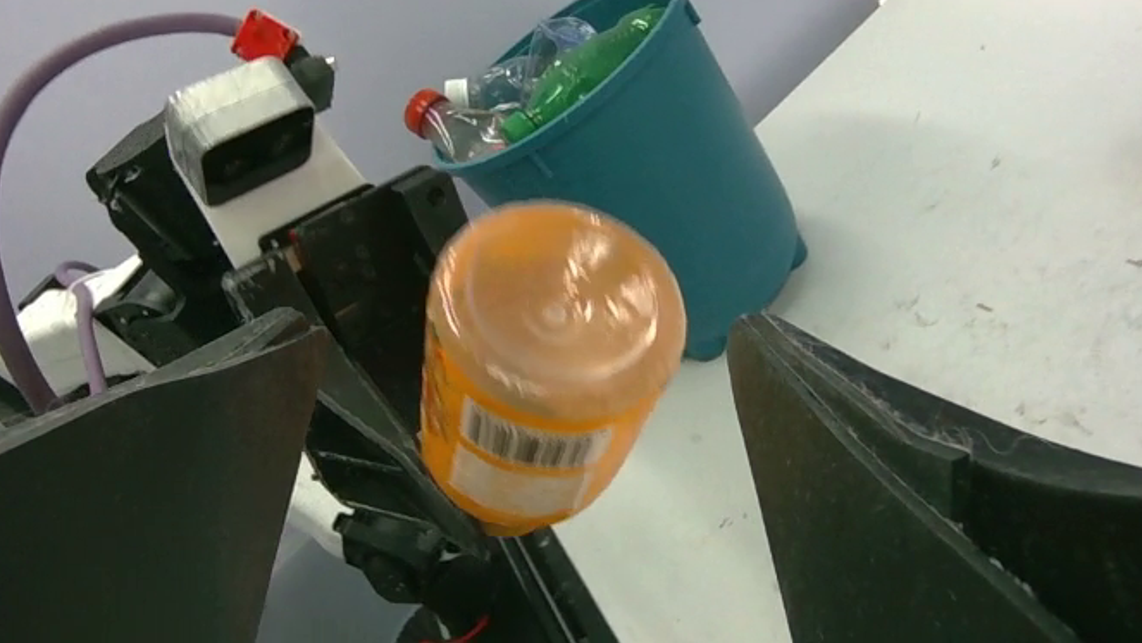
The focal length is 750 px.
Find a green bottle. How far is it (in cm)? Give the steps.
Pixel: (586, 64)
Edge pixels: (503, 135), (655, 5)
Size in pixels = sqrt((655 - 503)^2 + (135 - 5)^2) = 200 px
Actual size ≈ 14.7 cm
Distance = focal length * actual size / size in pixels = 750 * 14.7 / 200 = 55.1 cm
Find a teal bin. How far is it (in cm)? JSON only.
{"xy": [651, 156], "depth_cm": 53.7}
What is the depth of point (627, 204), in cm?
54.8
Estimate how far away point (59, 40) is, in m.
0.642
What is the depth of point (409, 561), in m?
0.530
